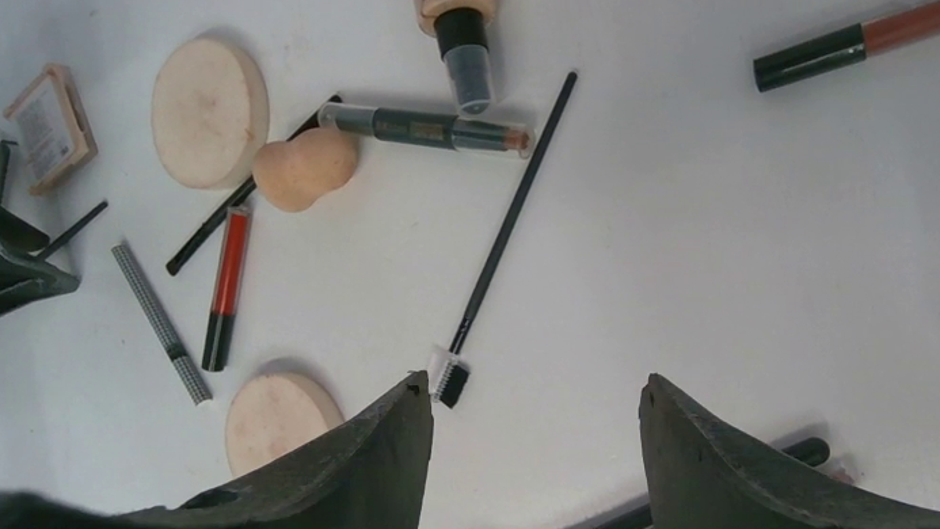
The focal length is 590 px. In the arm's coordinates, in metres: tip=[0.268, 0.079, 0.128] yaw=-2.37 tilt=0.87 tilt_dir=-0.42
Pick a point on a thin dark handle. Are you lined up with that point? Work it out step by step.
Thin dark handle: at (571, 79)
Spot straight below the gripper: (648, 328)
Offset right in the picture ≈ -0.038 m
Offset up in the picture ≈ 0.113 m
Picture right, in the arm's axes = (cos(yaw), sin(yaw)) = (cos(-2.37), sin(-2.37)) = (-0.717, -0.697)
Picture up, in the arm's axes = (-sin(yaw), cos(yaw)) = (0.697, -0.717)
Move = offset right × picture right + offset up × picture up = -0.038 × (-0.717, -0.697) + 0.113 × (0.697, -0.717) = (0.106, -0.055) m
Target = tip + move = (0.268, 0.079) + (0.106, -0.055) = (0.374, 0.024) m
Distance to move = √(0.106² + (-0.055)²) = 0.119 m
Lined up (within 0.02 m)? 0.119 ≥ 0.02, so no
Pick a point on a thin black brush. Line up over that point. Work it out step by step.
Thin black brush: at (446, 366)
Spot straight below the gripper: (648, 328)
Offset right in the picture ≈ -0.104 m
Offset up in the picture ≈ -0.025 m
Picture right, in the arm's axes = (cos(yaw), sin(yaw)) = (cos(-2.37), sin(-2.37)) = (-0.717, -0.697)
Picture up, in the arm's axes = (-sin(yaw), cos(yaw)) = (0.697, -0.717)
Move = offset right × picture right + offset up × picture up = -0.104 × (-0.717, -0.697) + (-0.025) × (0.697, -0.717) = (0.057, 0.090) m
Target = tip + move = (0.268, 0.079) + (0.057, 0.090) = (0.325, 0.169) m
Distance to move = √(0.057² + 0.090²) = 0.107 m
Lined up before the move (within 0.02 m)? 0.107 ≥ 0.02, so no
